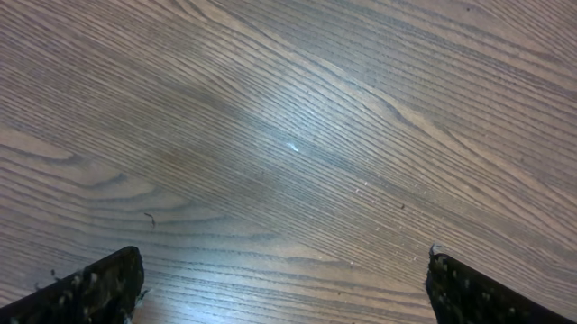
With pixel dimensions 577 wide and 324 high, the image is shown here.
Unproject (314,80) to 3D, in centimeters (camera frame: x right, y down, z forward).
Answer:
(2.2, -7.4, 26.5)

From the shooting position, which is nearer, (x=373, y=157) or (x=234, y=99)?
(x=234, y=99)

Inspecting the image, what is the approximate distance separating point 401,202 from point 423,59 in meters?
0.14

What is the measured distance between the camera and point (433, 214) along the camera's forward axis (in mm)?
299

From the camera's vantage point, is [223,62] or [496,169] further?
[496,169]

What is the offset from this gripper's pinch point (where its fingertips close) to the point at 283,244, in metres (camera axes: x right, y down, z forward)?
(-0.005, 0.043, 0.181)

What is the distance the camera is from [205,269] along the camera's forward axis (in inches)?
10.49

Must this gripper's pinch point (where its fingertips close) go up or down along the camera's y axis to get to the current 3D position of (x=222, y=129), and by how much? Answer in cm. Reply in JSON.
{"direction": "up", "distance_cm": 6.3}

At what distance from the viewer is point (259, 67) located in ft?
0.84

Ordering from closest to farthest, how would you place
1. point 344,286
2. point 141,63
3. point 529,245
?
point 141,63 < point 344,286 < point 529,245

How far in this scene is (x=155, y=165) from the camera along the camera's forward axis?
0.25 m

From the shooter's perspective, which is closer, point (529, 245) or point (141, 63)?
point (141, 63)

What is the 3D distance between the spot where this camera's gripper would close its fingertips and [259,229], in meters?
0.18

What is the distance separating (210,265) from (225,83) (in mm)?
164

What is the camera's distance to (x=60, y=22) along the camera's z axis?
0.23 m

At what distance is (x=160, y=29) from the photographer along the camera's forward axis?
23.9 centimetres

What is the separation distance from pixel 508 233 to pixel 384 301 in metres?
0.16

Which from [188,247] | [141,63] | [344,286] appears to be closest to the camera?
[141,63]

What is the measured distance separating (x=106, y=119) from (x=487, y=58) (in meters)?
0.36

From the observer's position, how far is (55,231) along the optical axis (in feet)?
0.80

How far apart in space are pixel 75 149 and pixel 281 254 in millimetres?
198

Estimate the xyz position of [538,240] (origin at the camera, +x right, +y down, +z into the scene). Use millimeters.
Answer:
(278, 88, 324)

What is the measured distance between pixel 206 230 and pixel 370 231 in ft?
0.52

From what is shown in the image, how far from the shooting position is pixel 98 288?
0.07 metres

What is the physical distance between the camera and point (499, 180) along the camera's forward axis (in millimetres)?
308

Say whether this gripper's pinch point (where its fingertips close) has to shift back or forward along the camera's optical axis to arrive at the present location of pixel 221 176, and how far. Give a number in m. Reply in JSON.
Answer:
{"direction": "forward", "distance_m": 0.165}

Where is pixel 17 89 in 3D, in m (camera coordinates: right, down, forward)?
(-0.213, -0.057, 0.227)
